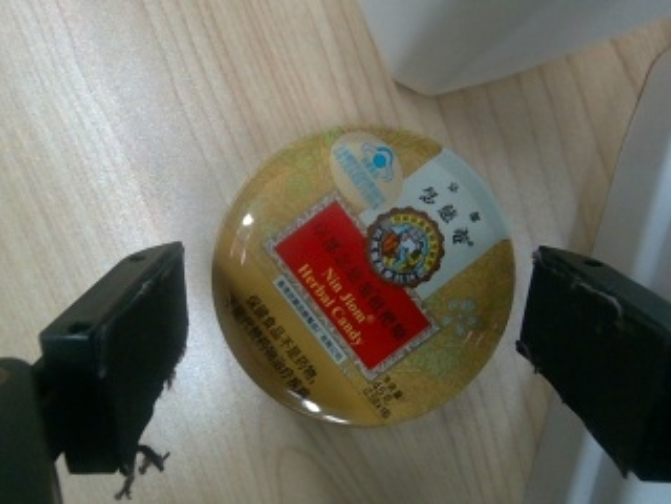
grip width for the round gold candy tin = 2.7 inches
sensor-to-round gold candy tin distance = 4.1 inches
